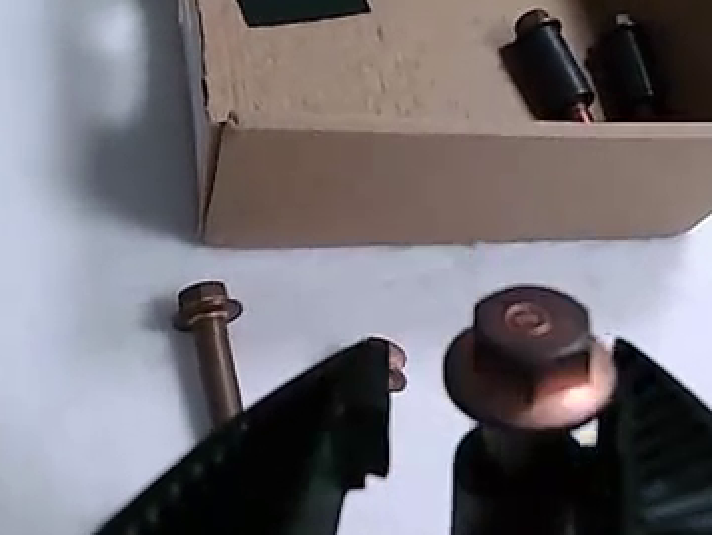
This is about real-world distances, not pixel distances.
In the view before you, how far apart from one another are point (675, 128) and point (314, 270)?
125mm

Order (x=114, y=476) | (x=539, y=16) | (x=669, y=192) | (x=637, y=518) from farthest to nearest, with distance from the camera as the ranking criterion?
(x=539, y=16) > (x=669, y=192) > (x=114, y=476) > (x=637, y=518)

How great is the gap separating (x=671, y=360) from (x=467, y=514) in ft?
0.687

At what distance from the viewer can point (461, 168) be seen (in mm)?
270

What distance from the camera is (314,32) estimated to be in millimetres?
353

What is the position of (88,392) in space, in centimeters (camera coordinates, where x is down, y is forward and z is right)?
(3.5, 26.7, -7.6)

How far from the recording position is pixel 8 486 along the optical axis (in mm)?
250

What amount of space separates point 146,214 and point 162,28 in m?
0.083

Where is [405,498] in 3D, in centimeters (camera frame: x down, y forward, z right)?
(6.8, 26.7, 1.5)

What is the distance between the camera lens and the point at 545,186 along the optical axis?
0.287 metres

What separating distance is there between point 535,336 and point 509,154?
6.48 inches

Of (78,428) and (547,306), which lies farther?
(78,428)

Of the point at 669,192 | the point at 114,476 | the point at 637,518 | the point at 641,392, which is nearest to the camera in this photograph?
the point at 637,518

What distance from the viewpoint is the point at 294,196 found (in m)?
0.272

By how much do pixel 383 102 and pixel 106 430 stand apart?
6.17 inches

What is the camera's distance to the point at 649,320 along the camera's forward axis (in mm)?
319

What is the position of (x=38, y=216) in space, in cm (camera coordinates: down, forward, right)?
(-1.6, 29.2, -9.8)

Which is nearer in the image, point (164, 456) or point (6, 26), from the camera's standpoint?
point (164, 456)

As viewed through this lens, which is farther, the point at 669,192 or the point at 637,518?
the point at 669,192

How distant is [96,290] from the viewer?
283 millimetres

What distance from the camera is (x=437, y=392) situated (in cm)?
28.7

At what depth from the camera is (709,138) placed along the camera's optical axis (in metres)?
0.278
